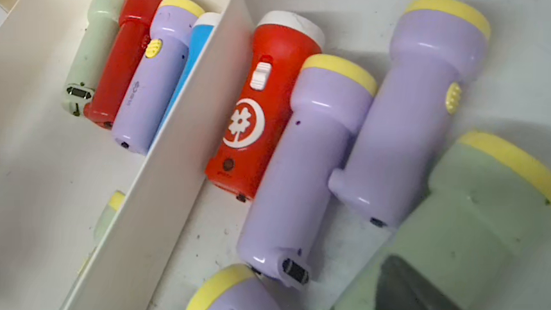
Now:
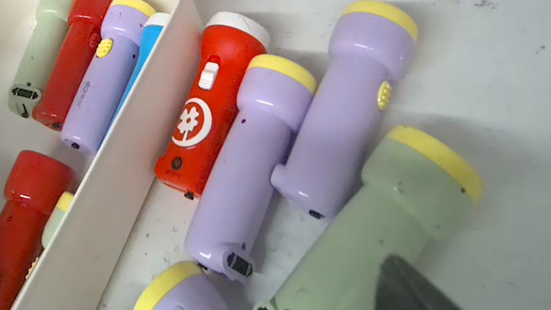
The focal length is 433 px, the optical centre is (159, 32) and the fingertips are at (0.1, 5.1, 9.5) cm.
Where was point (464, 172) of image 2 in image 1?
[548, 182]
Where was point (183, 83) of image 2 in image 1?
[234, 84]
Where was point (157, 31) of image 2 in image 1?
[207, 31]
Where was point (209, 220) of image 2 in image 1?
[262, 224]
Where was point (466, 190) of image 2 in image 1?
out of view
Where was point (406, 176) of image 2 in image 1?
[480, 185]
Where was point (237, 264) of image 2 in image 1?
[292, 270]
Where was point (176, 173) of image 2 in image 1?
[227, 175]
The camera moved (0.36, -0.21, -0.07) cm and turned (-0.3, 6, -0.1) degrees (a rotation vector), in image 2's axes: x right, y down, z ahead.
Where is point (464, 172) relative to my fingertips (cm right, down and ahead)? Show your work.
Same point in image 1: (548, 182)
Lens distortion: small
Corrected for the turn = (548, 182) rotated by (0.3, -6, 0.1) degrees = (472, 168)
Parallax in x = 472 − 464 = 8 px, too small to triangulate
Estimated depth ≈ 19.6 cm
Right of the camera ≈ 13.9 cm
Down from the camera ≈ 5.9 cm
Offset = (right, down, depth) − fingertips = (13.9, 5.9, 19.6) − (0.1, 5.1, 9.5) = (13.8, 0.8, 10.1) cm
If I closed now, would that point be between the fingertips? no
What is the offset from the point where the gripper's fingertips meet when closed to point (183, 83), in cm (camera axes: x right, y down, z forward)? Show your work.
Same point in image 1: (234, 84)
Lens distortion: small
Corrected for the turn = (234, 84) rotated by (0.3, -6, 0.1) degrees = (188, 81)
Parallax in x = 188 − 183 = 5 px, too small to triangulate
Estimated depth ≈ 30.7 cm
Right of the camera ≈ 1.7 cm
Down from the camera ≈ 3.4 cm
Offset = (right, down, depth) − fingertips = (1.7, 3.4, 30.7) − (0.1, 5.1, 9.5) = (1.6, -1.7, 21.2) cm
If I closed now, would that point be between the fingertips? no
